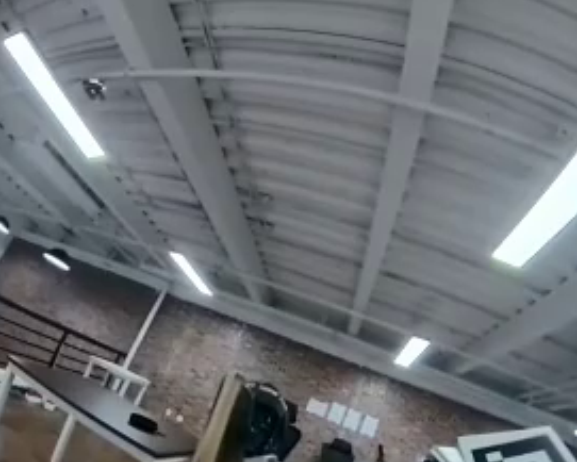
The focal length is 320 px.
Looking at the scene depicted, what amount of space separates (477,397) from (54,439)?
208.98 inches

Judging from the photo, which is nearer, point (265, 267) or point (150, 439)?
point (150, 439)

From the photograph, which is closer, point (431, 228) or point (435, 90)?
point (435, 90)

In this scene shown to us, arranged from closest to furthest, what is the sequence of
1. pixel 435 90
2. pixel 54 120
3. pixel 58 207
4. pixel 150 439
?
pixel 150 439, pixel 435 90, pixel 54 120, pixel 58 207

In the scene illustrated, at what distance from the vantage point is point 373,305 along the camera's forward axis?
4.19m

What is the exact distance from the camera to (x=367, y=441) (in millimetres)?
3706

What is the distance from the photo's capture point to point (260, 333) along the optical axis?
15.320ft

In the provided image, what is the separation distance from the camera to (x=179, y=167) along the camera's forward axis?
3362 mm

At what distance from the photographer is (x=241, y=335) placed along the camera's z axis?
466.2cm

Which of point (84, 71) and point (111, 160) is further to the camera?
point (111, 160)

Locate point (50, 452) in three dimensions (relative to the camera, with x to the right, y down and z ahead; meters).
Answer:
(-1.995, 1.654, 1.812)

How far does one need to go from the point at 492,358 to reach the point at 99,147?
4567mm

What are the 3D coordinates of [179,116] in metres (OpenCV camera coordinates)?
(-0.746, -0.835, 2.276)

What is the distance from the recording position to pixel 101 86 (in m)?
1.96

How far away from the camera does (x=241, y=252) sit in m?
3.88

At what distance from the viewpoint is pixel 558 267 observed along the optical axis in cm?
218.9

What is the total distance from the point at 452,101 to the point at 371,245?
127.6cm

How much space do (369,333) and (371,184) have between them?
2671 millimetres

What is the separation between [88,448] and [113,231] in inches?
130.82

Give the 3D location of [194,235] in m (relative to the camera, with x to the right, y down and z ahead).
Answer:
(-1.346, 0.028, 4.629)

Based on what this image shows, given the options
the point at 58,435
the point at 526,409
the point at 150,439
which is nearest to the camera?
the point at 150,439

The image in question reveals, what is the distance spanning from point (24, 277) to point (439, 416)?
24.801 ft

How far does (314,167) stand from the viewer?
2671 mm
